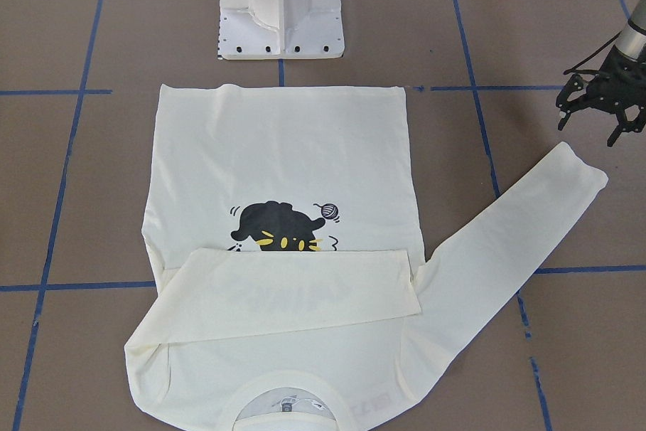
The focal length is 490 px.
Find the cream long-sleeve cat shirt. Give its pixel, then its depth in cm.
(305, 302), 80.6 cm
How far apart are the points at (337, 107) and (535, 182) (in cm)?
40.7
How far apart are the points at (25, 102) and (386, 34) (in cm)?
75.1
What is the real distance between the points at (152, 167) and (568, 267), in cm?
77.2
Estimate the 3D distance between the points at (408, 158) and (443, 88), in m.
0.19
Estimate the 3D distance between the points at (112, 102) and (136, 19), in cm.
22.3
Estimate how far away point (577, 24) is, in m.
1.12
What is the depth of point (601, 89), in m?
0.83
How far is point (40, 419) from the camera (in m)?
0.73
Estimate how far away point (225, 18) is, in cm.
106.0
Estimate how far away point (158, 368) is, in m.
0.76
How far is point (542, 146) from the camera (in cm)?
96.9
